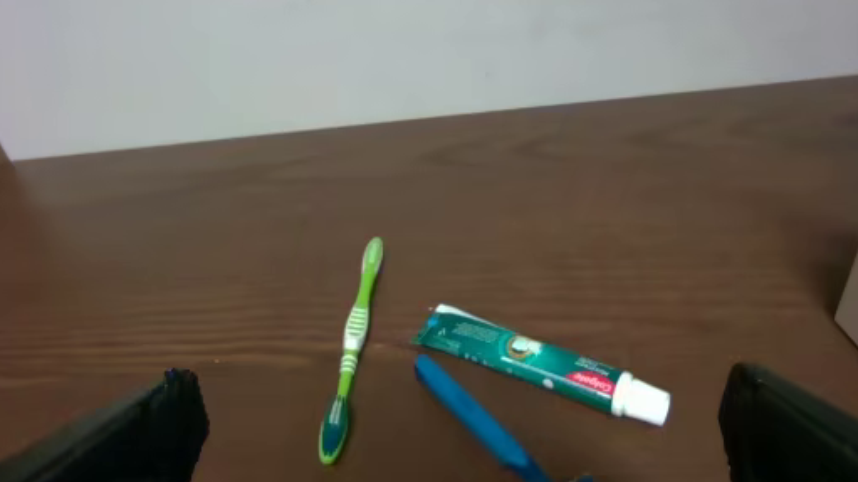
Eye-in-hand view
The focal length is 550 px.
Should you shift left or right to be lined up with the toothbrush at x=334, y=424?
Left
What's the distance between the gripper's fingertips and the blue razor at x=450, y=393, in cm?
19 centimeters
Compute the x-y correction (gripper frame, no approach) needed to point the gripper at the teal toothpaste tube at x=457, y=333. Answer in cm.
Right by 1 centimeter / down by 14 centimeters
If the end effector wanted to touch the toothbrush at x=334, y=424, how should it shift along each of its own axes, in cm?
Left by 6 centimeters, down by 15 centimeters, forward by 13 centimeters
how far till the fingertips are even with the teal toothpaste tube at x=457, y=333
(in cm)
18 centimeters
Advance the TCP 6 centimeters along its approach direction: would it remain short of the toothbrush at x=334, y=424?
Yep
